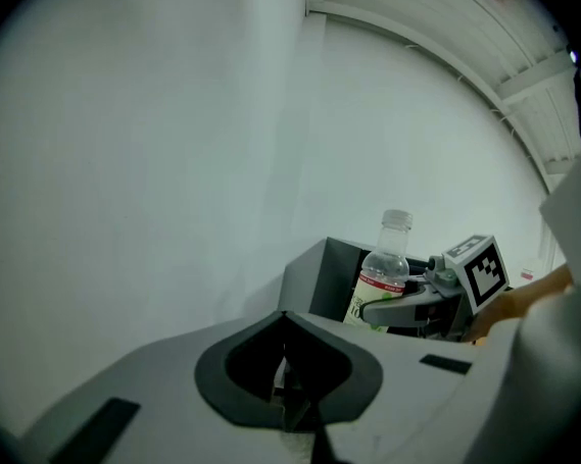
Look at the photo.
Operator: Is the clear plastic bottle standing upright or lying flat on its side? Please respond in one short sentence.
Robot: The bottle is roughly upright, with a slight tilt.
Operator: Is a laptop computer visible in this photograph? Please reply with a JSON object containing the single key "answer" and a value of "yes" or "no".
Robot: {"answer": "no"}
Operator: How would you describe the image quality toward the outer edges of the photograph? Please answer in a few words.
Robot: Blurred, with darkened corners.
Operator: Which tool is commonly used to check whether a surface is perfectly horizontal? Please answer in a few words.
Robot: A spirit level.
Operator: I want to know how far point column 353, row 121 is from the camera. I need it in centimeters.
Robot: Close to 69.0 cm.
